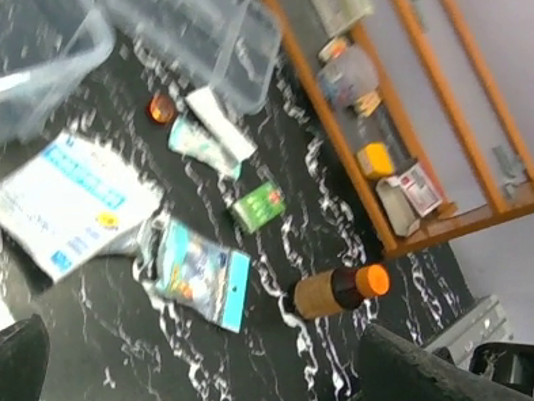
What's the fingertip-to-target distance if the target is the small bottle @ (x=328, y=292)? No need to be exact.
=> 39 cm.
